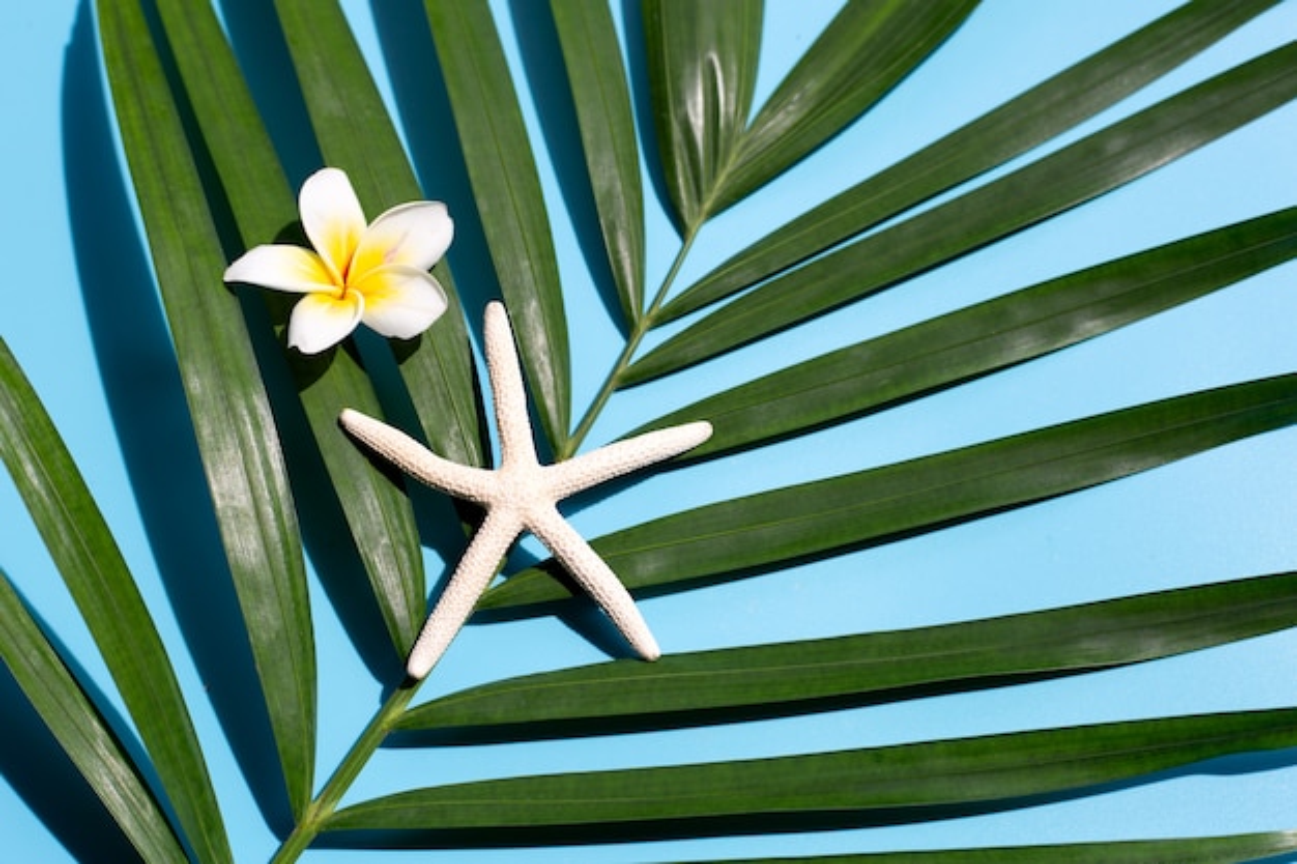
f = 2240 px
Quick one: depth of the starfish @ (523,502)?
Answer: 77.6 centimetres
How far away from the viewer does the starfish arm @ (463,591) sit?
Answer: 77.0 centimetres
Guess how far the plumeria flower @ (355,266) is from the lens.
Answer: 76.8 centimetres
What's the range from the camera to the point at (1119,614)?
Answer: 75.1 centimetres
